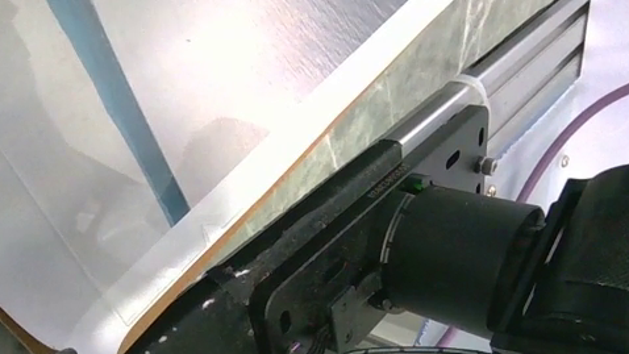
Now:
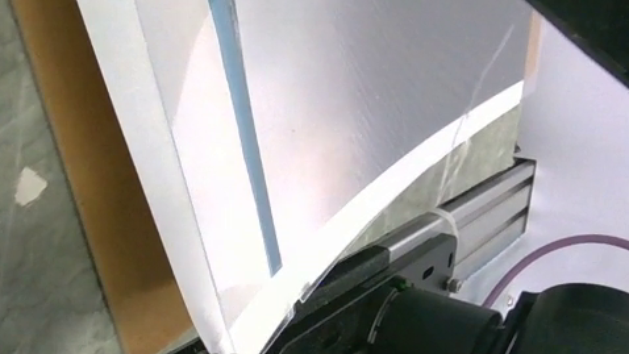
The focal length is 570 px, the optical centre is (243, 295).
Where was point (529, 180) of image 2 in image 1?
[584, 8]
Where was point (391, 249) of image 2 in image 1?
[403, 141]
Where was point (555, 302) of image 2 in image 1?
[608, 189]
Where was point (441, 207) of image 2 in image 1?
[466, 72]
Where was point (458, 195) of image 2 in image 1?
[489, 51]
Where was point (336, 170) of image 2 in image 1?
[311, 65]
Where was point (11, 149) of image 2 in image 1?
out of view
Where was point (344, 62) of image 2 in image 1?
out of view
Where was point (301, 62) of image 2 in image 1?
out of view
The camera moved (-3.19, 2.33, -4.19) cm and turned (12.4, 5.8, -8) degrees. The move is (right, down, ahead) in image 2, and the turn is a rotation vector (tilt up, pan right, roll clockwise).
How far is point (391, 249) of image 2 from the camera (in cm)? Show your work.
In image 1: (403, 141)
Lens distortion: small
With the camera's turn undone = (403, 141) rotated by (-12.4, -5.8, 8) degrees = (349, 288)
Parallax in x = 349 - 391 = -42 px
Pixels from centre = 349 - 243 = 106 px
Depth = (focal length × move right - pixels from centre × move ahead) / parallax = (570 × (-3.19) - 106 × (-4.19)) / (-42) = (-1818.3 - (-444.14)) / (-42) = -1374.16 / (-42) = 32.7 cm
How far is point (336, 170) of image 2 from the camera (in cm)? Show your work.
In image 1: (311, 65)
Lens distortion: small
With the camera's turn undone = (311, 65) rotated by (-12.4, -5.8, 8) degrees = (272, 207)
Parallax in x = 272 - 336 = -64 px
Pixels from centre = 272 - 243 = 29 px
Depth = (focal length × move right - pixels from centre × move ahead) / parallax = (570 × (-3.19) - 29 × (-4.19)) / (-64) = (-1818.3 - (-121.51)) / (-64) = -1696.79 / (-64) = 26.5 cm
